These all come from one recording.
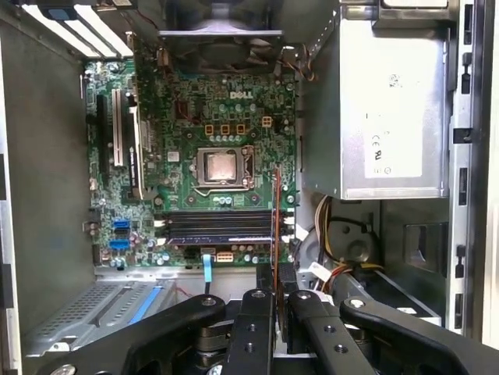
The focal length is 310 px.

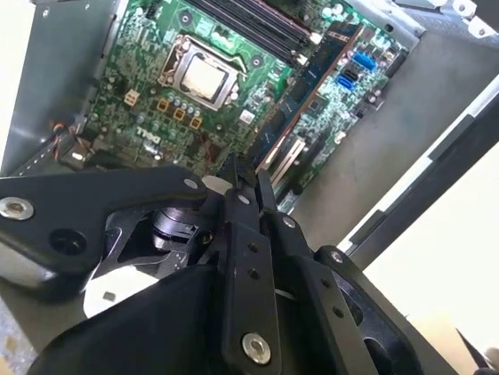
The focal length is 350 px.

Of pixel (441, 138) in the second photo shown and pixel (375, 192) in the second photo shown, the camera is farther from pixel (375, 192) in the second photo shown.
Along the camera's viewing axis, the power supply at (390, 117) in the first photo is 22.5 cm out.
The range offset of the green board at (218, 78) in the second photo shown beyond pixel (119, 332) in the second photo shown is 27.9 cm.
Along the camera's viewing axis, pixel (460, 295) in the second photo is 82.4 cm out.
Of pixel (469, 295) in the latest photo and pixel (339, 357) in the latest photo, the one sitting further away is pixel (469, 295) in the latest photo.
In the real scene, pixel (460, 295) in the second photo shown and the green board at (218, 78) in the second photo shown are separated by 79.4 cm, point to point.
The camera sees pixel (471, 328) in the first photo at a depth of 22.5 cm.
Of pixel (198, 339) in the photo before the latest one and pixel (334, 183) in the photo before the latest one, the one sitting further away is pixel (334, 183) in the photo before the latest one.
